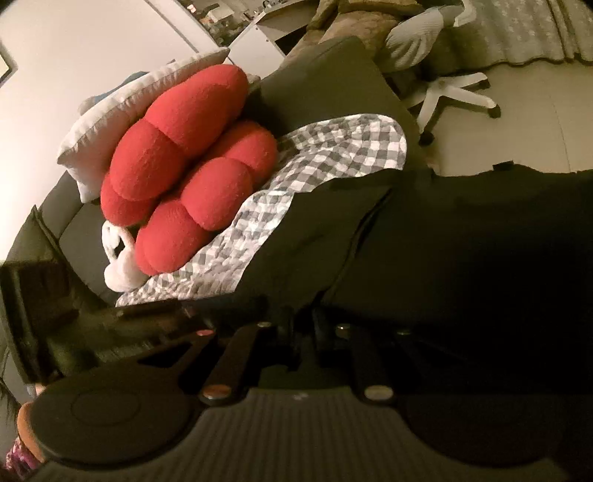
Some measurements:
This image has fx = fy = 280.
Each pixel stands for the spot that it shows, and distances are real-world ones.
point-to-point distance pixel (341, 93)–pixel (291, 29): 0.694 m
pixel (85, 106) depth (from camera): 0.398 m
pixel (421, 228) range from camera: 0.165 m
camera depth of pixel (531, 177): 0.137 m
